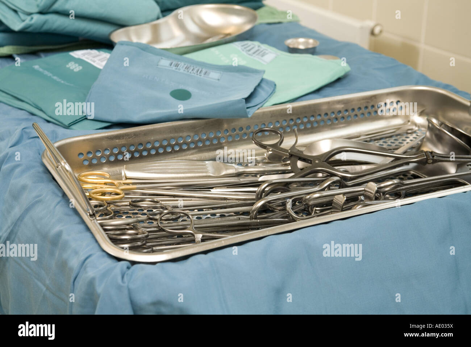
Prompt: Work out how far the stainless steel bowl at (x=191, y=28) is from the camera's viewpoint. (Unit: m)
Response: 1.260 m

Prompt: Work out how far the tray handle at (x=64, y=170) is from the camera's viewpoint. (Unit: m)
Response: 0.737 m

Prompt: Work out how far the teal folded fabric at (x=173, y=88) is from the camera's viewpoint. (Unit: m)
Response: 0.965 m

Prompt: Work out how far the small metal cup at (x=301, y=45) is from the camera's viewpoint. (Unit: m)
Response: 1.188 m

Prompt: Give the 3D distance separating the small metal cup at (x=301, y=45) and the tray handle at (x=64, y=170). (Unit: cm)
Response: 56.7 cm

